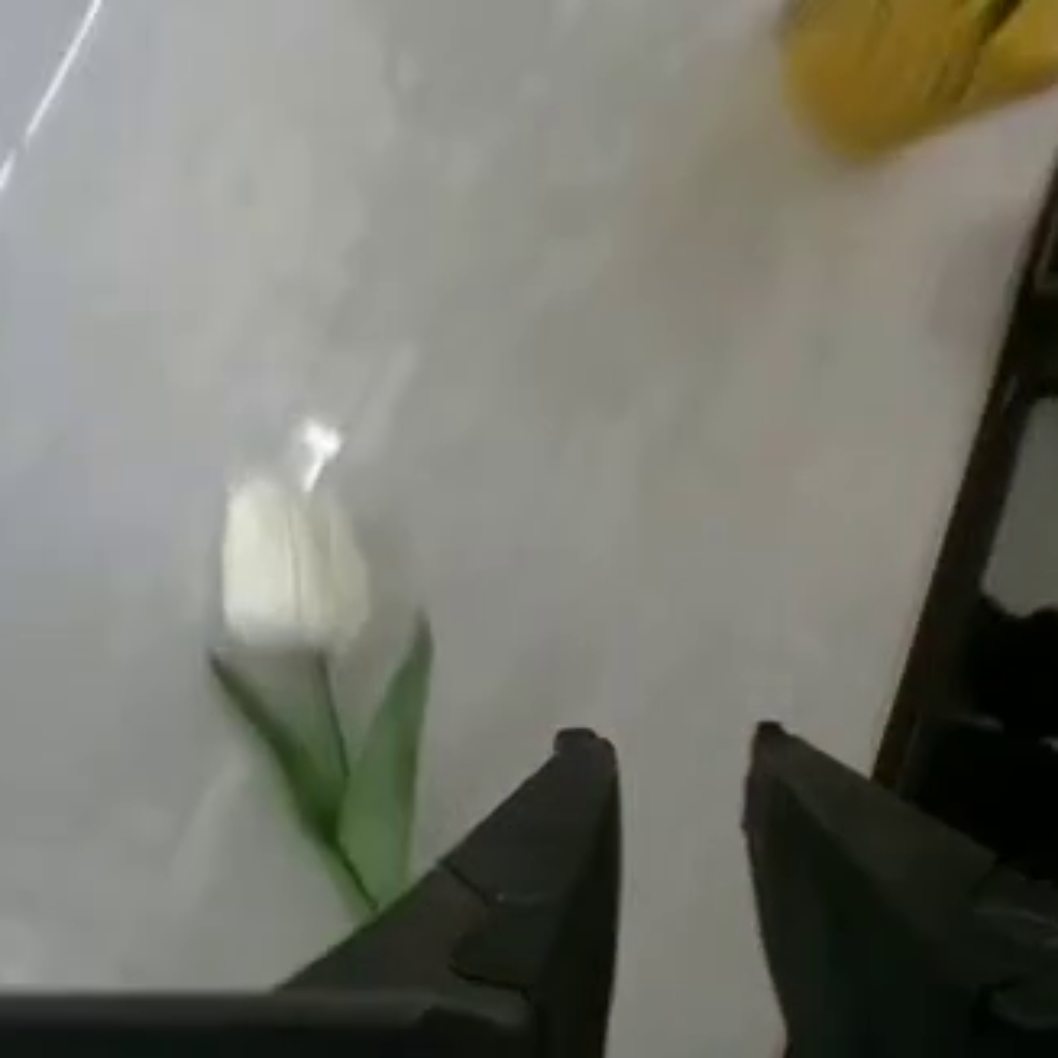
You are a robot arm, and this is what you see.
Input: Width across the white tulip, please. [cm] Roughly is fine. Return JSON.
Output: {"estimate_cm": 4}
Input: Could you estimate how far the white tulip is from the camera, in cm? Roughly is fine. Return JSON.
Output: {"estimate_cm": 27}
